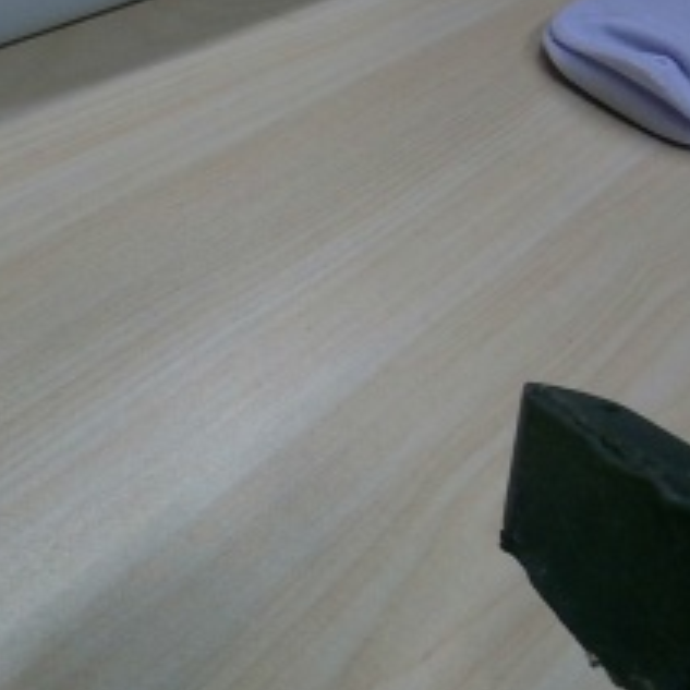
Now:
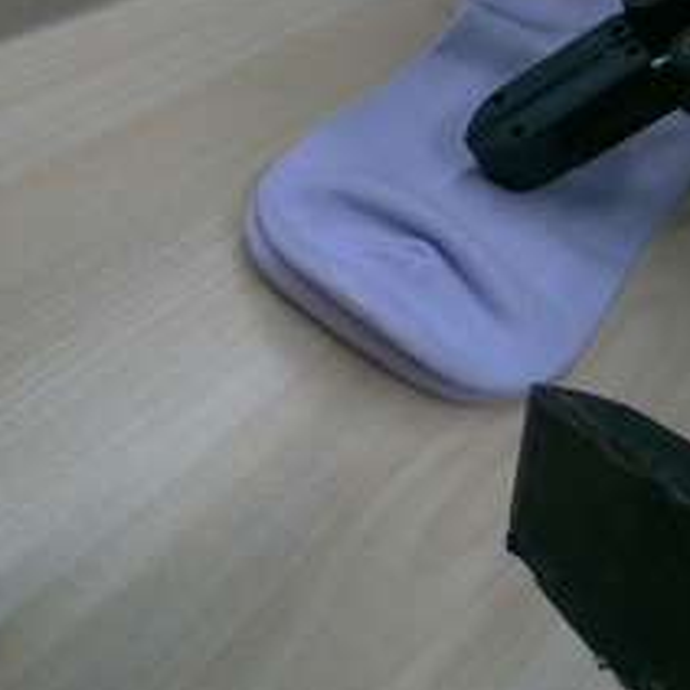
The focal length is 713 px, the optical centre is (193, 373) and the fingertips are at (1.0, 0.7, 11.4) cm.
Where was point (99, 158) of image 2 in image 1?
[205, 178]
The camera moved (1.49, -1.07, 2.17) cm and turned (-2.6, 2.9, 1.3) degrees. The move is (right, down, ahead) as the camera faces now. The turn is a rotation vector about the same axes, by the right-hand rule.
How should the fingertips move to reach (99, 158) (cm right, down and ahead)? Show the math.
Same point in image 1: (205, 178)
Lens distortion: small
Without the rotation = (205, 178) rotated by (2.6, -2.9, -1.3) degrees = (164, 143)
Disparity in x = 164 - 99 = 65 px
Pixels from centre = 164 - 193 = -29 px
Depth = (focal length * move right - pixels from centre * move ahead) / disparity = (713 * 1.49 - (-29) * 2.17) / 65 = (1062.37 - (-62.93)) / 65 = 1125.3 / 65 = 17.3 cm
Right of the camera = (x - centre x) * depth / focal length = (99 - 193) * 17.3 / 713 = -2.3 cm
Down from the camera = (y - centre y) * depth / focal length = (158 - 373) * 17.3 / 713 = -5.2 cm
Offset = (right, down, depth) - fingertips = (-2.3, -5.2, 17.3) - (1.0, 0.7, 11.4) = (-3.3, -5.9, 5.9) cm
If I closed now, would that point be between the fingertips? no
